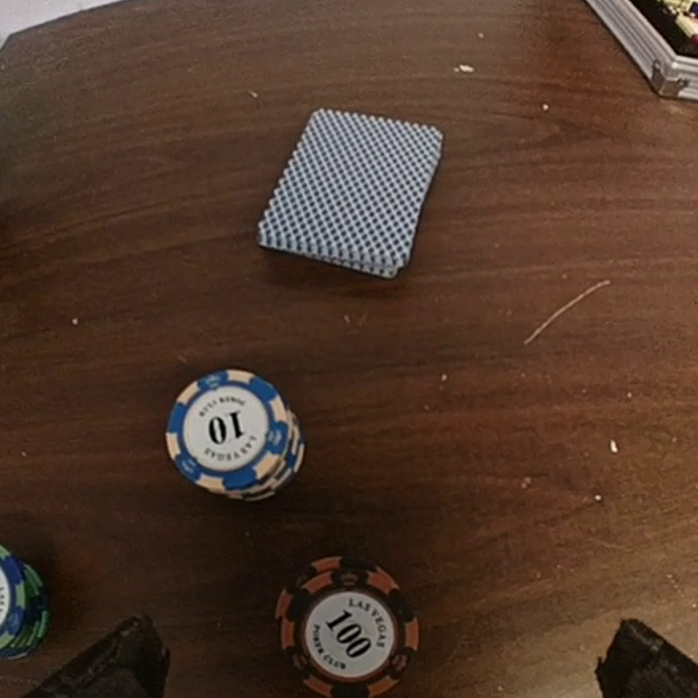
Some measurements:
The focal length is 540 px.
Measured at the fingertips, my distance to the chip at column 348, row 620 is 2.2 in.
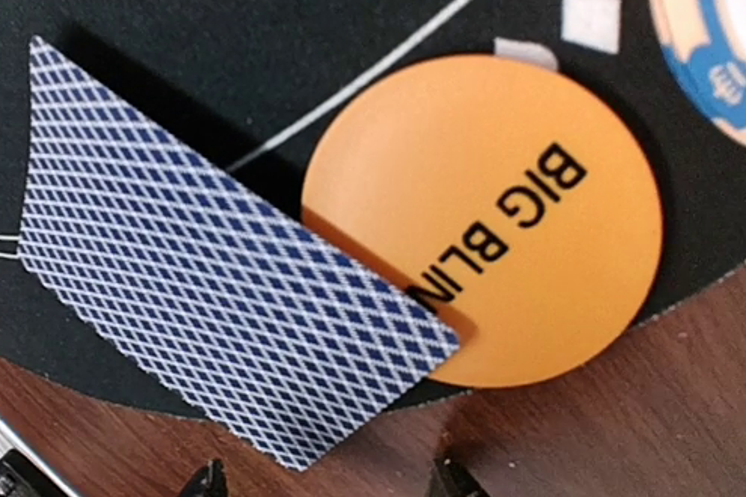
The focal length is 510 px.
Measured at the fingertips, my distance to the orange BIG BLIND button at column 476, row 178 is 2.7 in.
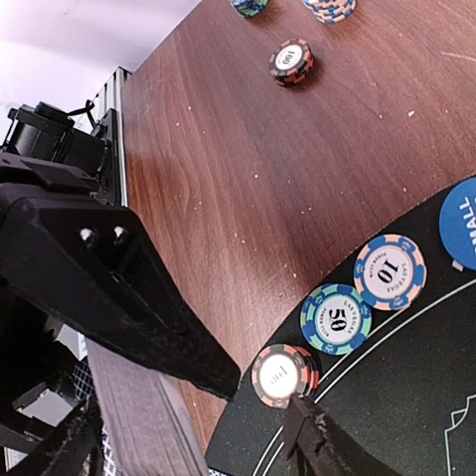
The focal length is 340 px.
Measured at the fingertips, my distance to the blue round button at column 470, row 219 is 6.3 in.
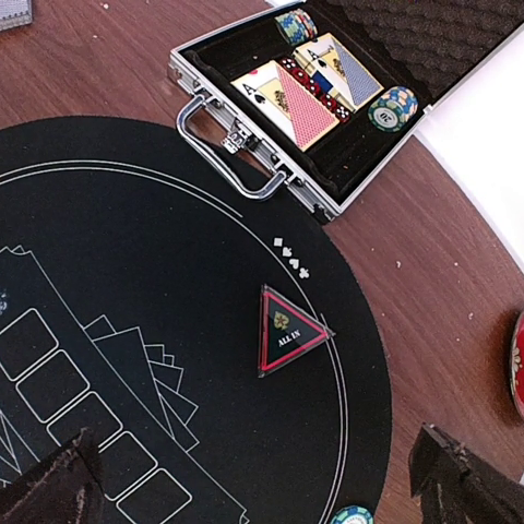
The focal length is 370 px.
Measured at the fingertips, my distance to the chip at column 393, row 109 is 14.2 in.
